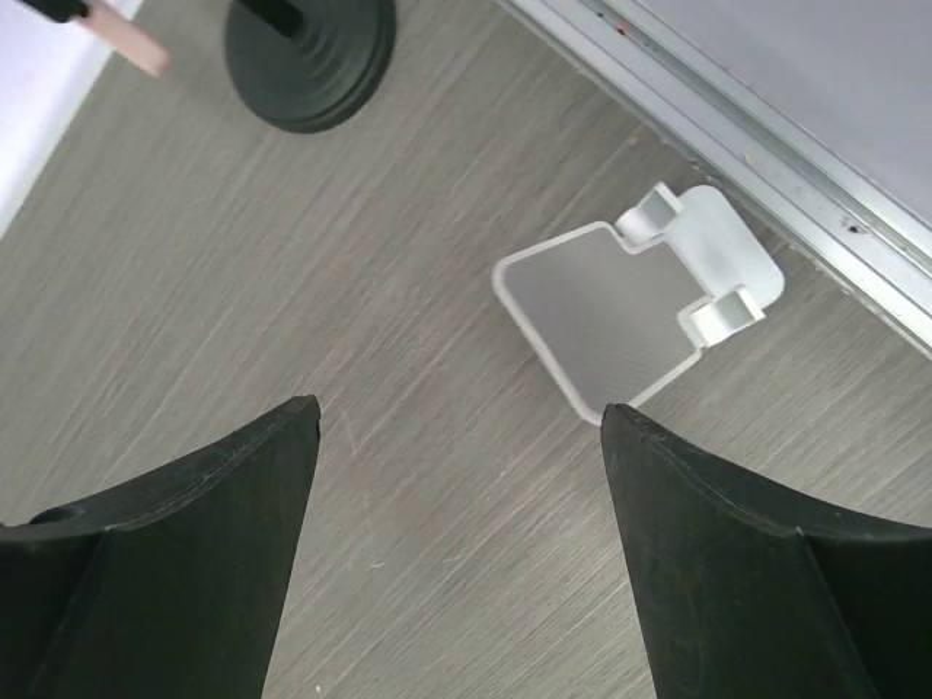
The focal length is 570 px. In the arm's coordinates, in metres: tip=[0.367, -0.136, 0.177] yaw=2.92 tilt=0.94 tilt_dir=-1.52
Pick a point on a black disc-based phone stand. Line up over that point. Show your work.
Black disc-based phone stand: at (309, 61)
Where the gripper would land: (567, 388)
Offset right in the picture: about -0.145 m
Offset up in the picture: about 0.185 m
Picture right, in the arm's axes = (cos(yaw), sin(yaw)) = (cos(2.92), sin(2.92)) = (-0.976, 0.220)
Picture up, in the arm's axes = (-sin(yaw), cos(yaw)) = (-0.220, -0.976)
Move = offset right * picture right + offset up * picture up = -0.145 * (-0.976, 0.220) + 0.185 * (-0.220, -0.976) = (0.101, -0.212) m
Goal = tip + move = (0.367, -0.136) + (0.101, -0.212) = (0.468, -0.348) m
Distance to move = sqrt(0.101^2 + (-0.212)^2) = 0.235 m
Lined up before moving (within 0.02 m)? 0.235 >= 0.02, so no
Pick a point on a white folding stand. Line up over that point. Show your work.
White folding stand: at (619, 305)
Where the gripper would land: (567, 388)
Offset right in the picture: about 0.034 m
Offset up in the picture: about 0.035 m
Picture right, in the arm's axes = (cos(yaw), sin(yaw)) = (cos(2.92), sin(2.92)) = (-0.976, 0.220)
Picture up, in the arm's axes = (-sin(yaw), cos(yaw)) = (-0.220, -0.976)
Move = offset right * picture right + offset up * picture up = 0.034 * (-0.976, 0.220) + 0.035 * (-0.220, -0.976) = (-0.041, -0.027) m
Goal = tip + move = (0.367, -0.136) + (-0.041, -0.027) = (0.326, -0.163) m
Distance to move = sqrt((-0.041)^2 + (-0.027)^2) = 0.049 m
Lined up before moving (within 0.02 m)? 0.049 >= 0.02, so no
